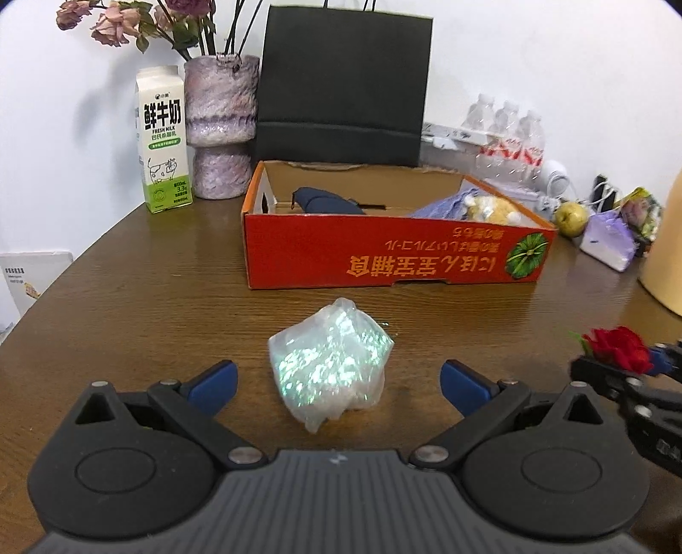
[INFO] far object point column 287, row 453 vs point column 441, row 22: point column 441, row 22
[INFO] depth excess of point column 489, row 68 over point column 251, row 66 (inches): 3
[INFO] point column 414, row 206 camera depth (inches): 20
[INFO] distance point column 251, row 66 to point column 414, row 206 (inches): 14
[INFO] camera-to-point column 357, row 50 distance (inches): 15
[INFO] estimated 3D distance, point column 357, row 50 to point column 287, row 453 (inches): 20
[INFO] point column 200, row 48 camera range (inches): 14
[INFO] distance point column 441, row 22 to point column 200, row 48 (inches): 17
